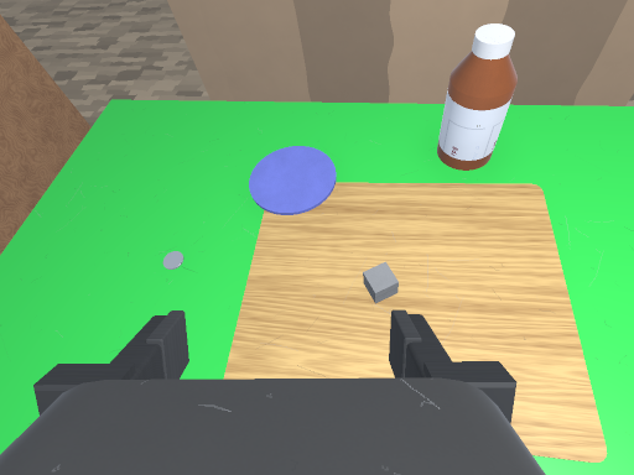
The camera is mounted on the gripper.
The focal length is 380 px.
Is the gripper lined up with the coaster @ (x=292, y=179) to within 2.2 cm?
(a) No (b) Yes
a
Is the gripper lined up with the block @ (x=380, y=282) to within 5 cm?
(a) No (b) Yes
a
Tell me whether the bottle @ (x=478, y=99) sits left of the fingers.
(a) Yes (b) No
b
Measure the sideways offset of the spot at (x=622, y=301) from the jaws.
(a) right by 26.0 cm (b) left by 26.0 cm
a
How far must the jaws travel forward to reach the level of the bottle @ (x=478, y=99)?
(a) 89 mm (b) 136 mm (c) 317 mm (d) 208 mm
d
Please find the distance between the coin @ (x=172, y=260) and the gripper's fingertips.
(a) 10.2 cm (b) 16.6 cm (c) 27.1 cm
c
